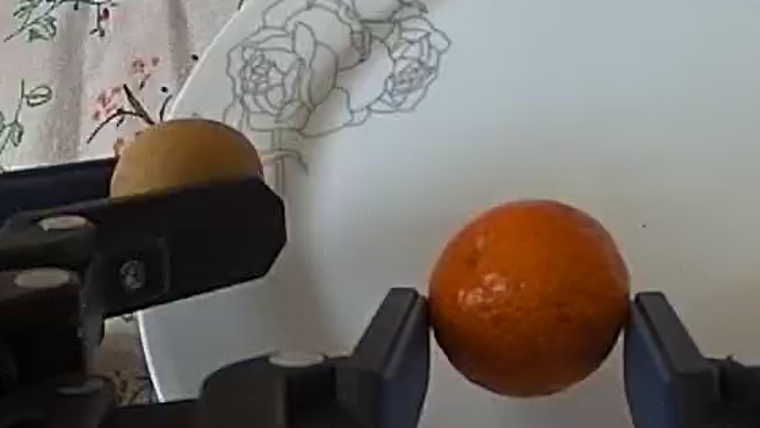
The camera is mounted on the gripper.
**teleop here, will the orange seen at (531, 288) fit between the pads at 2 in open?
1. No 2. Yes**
2. Yes

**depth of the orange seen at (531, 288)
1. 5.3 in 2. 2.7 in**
1. 5.3 in

